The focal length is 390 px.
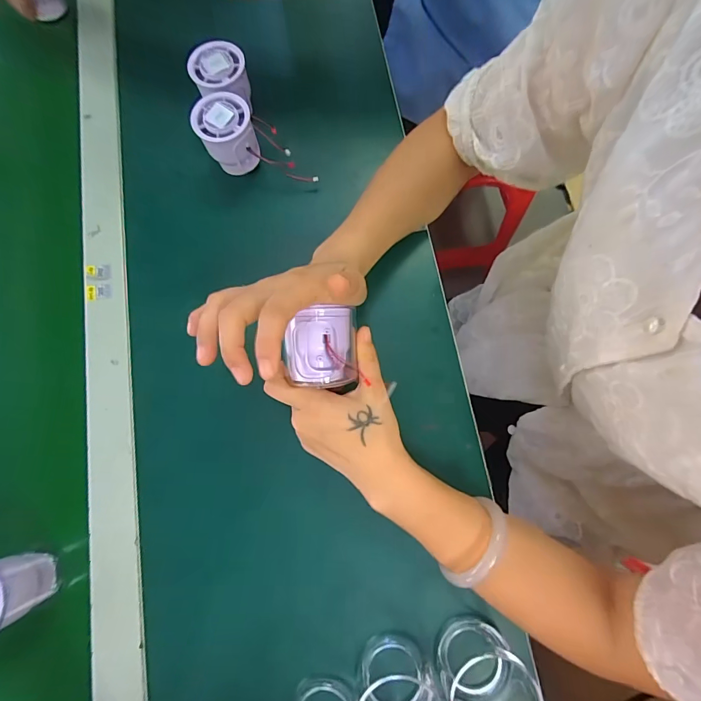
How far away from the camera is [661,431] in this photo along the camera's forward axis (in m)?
0.223

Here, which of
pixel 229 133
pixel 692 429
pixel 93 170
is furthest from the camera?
pixel 93 170

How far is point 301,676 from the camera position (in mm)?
301

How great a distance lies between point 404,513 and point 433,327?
165mm

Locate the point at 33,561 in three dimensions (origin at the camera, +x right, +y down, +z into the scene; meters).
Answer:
(-0.261, 0.174, 0.321)

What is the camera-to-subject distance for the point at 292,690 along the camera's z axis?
0.980 ft

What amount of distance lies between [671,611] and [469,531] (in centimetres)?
11.3

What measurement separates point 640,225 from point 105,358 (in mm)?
421

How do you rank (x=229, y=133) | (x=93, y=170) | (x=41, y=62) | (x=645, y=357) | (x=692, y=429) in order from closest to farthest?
(x=692, y=429) < (x=645, y=357) < (x=229, y=133) < (x=93, y=170) < (x=41, y=62)

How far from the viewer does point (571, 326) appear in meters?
0.279

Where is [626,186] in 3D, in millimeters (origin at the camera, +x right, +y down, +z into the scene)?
(157, -93, 221)

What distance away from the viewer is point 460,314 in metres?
0.549

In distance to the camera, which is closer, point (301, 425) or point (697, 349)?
point (697, 349)

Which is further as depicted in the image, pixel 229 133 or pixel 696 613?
pixel 229 133

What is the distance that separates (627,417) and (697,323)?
0.227ft

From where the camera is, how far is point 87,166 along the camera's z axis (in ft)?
1.336

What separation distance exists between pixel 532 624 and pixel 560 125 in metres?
0.347

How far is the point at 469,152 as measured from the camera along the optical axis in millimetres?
331

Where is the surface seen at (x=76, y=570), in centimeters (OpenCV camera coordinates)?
(-25.4, 20.4, 36.1)

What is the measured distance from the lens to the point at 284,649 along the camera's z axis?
30.4 centimetres

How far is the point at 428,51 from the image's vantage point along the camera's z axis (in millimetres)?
558

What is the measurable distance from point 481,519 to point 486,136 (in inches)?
11.84

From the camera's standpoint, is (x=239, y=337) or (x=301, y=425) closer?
(x=239, y=337)
